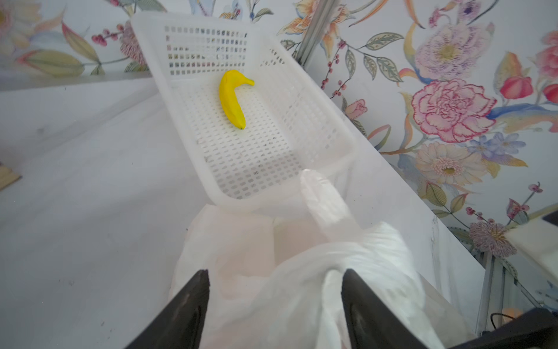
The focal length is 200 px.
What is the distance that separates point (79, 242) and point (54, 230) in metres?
0.030

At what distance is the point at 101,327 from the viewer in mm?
199

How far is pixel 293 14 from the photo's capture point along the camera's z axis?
0.546m

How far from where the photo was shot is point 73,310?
0.649 ft

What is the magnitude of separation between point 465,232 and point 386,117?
351 mm

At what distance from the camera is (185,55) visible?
1.219 feet

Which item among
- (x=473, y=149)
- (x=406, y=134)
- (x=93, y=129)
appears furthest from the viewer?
(x=406, y=134)

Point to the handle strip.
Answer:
[323, 196]

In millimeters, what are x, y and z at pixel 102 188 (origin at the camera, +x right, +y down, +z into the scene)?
(-234, 17, 258)

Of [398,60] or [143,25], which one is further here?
[398,60]

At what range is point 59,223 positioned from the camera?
0.225 m

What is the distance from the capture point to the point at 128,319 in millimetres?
209

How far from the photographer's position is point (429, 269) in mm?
403

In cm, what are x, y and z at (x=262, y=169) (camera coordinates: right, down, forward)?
(-3.0, -0.9, 36.5)

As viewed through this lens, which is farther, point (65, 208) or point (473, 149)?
point (473, 149)

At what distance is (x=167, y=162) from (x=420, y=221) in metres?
0.539

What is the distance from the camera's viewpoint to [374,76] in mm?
554

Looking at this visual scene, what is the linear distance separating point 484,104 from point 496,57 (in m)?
0.084
